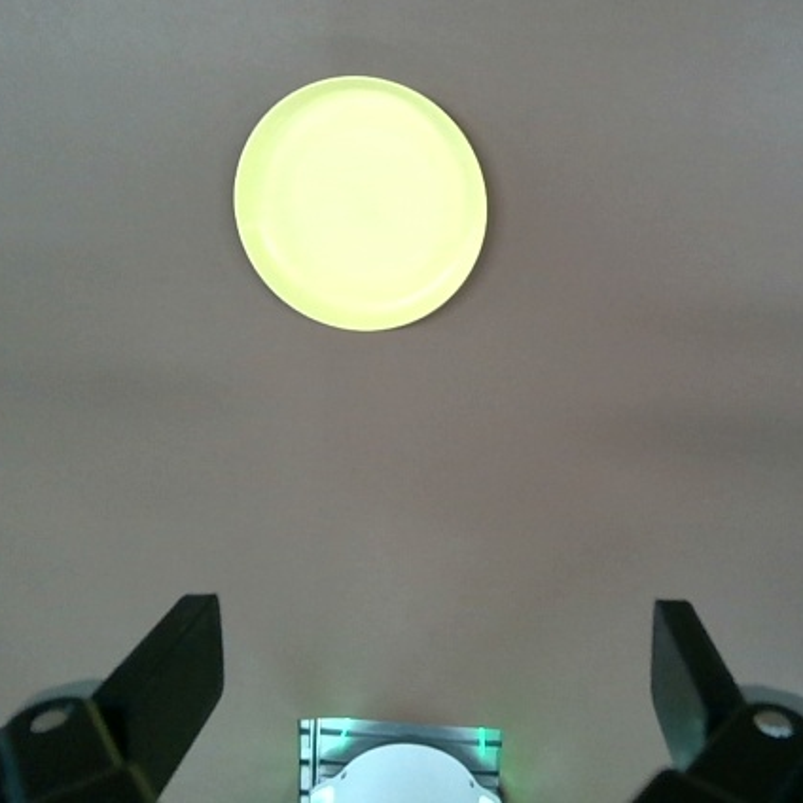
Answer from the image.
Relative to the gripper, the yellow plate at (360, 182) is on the left.
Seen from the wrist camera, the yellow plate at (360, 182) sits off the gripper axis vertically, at 14.0 cm up.
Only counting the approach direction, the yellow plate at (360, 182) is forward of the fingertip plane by 39.9 cm.
